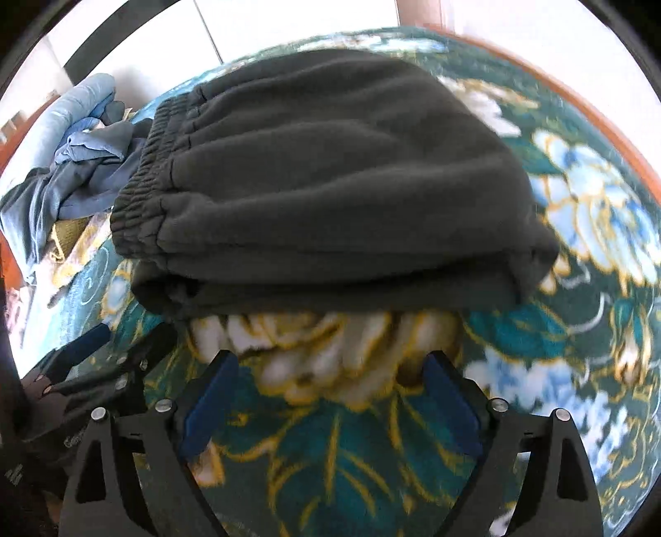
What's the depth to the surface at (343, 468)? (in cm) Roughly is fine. Around 11 centimeters.
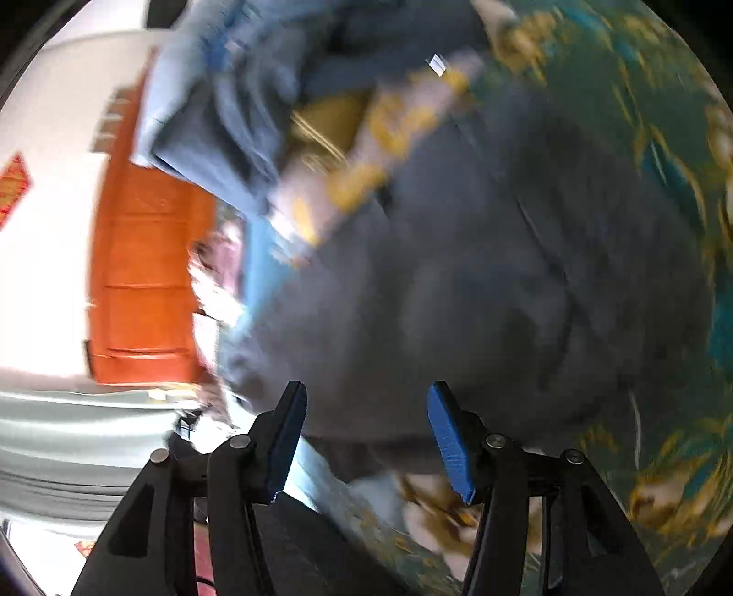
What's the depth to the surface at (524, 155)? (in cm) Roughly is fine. Around 11 centimeters.
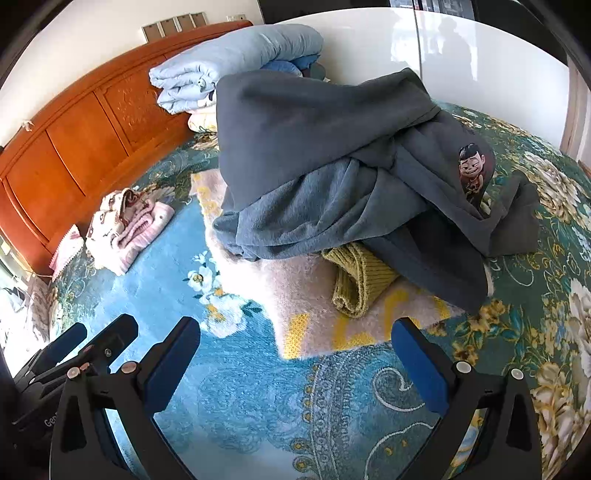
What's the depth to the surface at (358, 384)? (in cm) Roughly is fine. Around 21 centimeters.
